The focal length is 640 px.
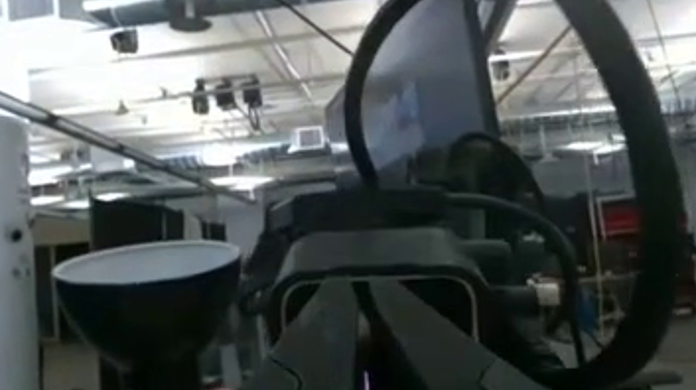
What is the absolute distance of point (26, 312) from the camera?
4.01 m

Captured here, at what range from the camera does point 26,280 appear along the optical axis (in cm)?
404.6

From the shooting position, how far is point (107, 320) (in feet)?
1.29

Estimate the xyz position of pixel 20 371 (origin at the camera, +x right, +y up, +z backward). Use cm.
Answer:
(-210.0, -113.1, -391.1)

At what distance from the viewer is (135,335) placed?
1.314ft

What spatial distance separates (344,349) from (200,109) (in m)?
4.96

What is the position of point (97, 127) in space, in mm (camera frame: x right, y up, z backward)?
(-1967, 532, -4831)

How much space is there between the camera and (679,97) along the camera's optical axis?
500.9cm

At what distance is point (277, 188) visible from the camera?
16.366 feet

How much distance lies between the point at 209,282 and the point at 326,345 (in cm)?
34.2

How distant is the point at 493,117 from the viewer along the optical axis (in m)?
0.73

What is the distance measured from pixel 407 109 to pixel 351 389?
2.851 ft

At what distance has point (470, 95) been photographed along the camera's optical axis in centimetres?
74.9

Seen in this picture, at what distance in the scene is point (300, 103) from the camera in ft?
16.39

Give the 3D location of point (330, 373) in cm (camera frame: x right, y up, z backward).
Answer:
(-0.2, -2.0, -7.0)

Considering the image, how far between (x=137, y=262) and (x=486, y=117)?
0.45 meters

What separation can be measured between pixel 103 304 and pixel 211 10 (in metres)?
3.10
